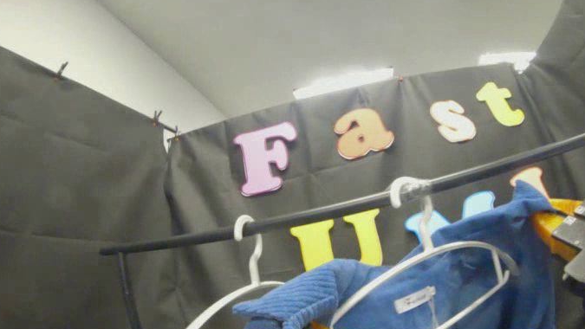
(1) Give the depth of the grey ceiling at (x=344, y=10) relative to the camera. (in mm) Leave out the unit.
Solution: 1987
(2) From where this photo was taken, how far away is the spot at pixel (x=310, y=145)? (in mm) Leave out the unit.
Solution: 1137
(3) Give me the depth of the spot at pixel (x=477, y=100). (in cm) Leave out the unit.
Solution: 95.2
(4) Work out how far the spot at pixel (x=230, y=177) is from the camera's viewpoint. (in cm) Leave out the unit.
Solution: 115.0
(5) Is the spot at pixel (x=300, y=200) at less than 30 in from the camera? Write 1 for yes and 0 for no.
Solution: 0
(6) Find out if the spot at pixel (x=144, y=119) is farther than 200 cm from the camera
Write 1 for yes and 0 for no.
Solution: 0
